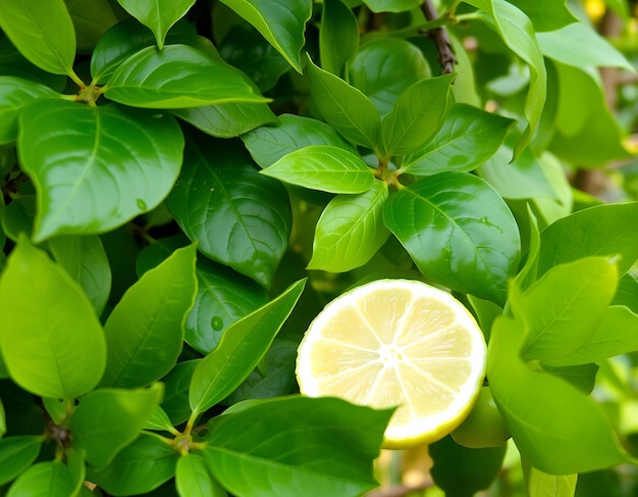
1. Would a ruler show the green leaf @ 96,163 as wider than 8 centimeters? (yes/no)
no
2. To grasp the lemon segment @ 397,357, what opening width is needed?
roughly 6.1 centimeters
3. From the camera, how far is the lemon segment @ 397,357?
roughly 38.2 centimeters
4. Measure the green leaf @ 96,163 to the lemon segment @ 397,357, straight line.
roughly 12.2 centimeters
